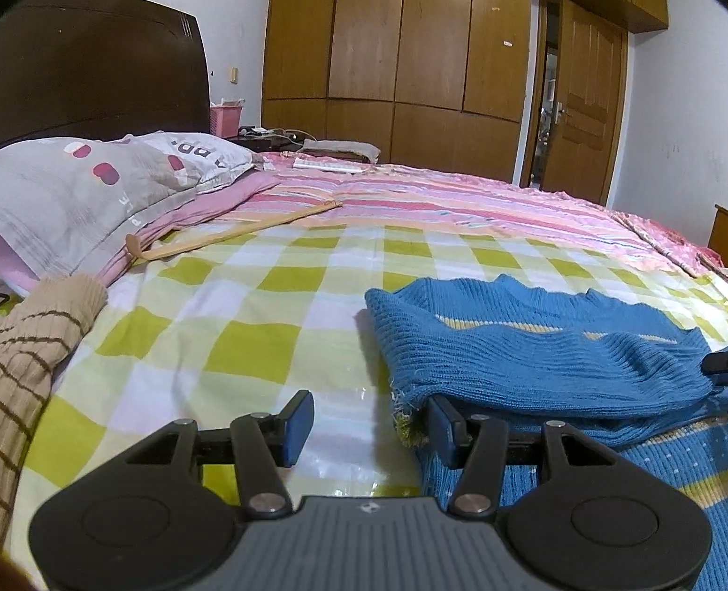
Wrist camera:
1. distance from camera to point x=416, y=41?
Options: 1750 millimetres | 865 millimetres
1750 millimetres
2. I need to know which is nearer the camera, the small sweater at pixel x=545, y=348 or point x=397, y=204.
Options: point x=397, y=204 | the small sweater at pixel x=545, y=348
the small sweater at pixel x=545, y=348
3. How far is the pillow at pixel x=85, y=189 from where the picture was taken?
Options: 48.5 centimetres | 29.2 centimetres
29.2 centimetres
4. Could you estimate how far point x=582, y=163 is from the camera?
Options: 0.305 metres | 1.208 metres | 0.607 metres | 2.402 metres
2.402 metres
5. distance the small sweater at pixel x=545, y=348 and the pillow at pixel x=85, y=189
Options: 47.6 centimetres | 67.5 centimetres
47.6 centimetres
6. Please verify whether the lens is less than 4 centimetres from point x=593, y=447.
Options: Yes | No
No
